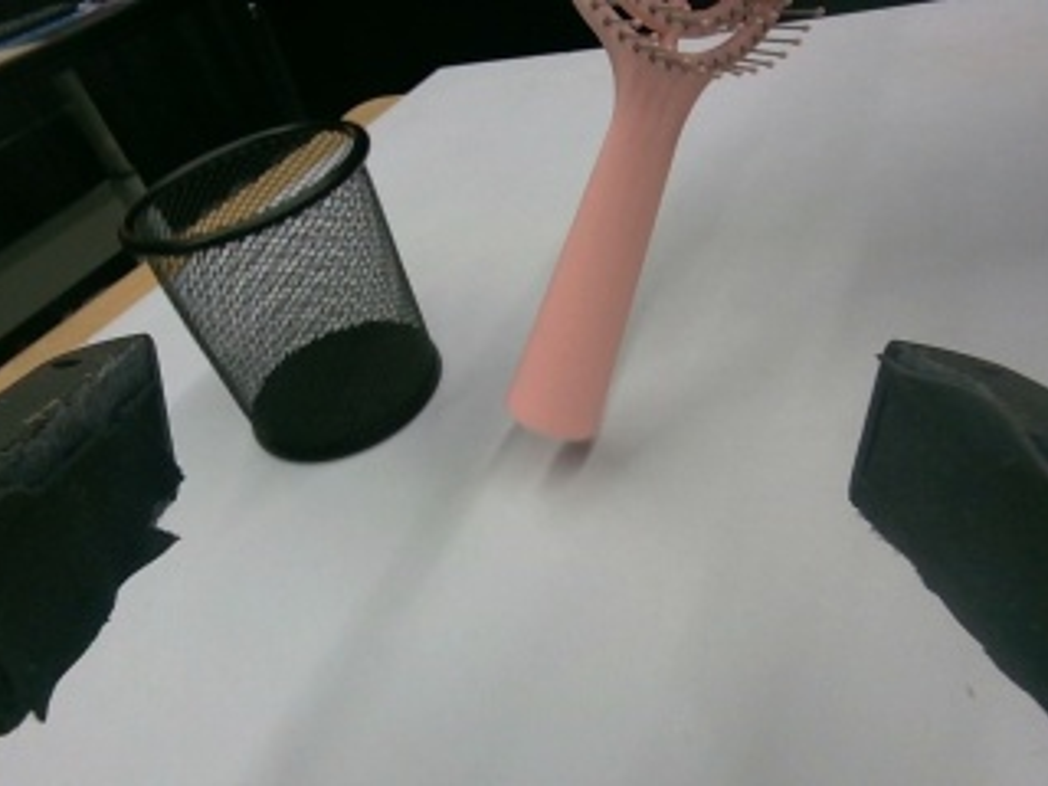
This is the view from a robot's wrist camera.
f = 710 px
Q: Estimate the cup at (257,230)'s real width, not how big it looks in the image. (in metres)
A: 0.076 m
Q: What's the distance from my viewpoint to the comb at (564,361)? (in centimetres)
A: 21.4 cm
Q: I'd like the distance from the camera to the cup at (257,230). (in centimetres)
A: 21.6 cm
